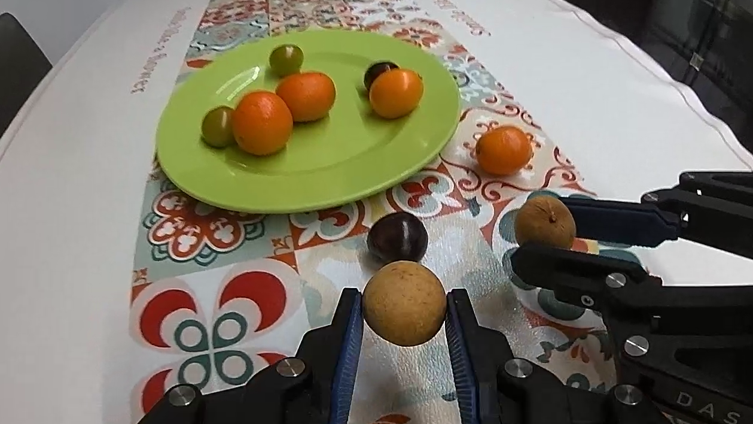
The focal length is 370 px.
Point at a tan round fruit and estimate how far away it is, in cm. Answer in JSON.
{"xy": [406, 302], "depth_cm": 11.0}
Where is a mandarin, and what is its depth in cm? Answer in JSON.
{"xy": [259, 118], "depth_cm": 19.9}
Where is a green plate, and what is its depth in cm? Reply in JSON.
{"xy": [336, 159], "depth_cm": 22.3}
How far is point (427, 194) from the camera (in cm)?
21.6
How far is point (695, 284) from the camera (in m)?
0.180
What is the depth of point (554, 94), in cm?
30.6
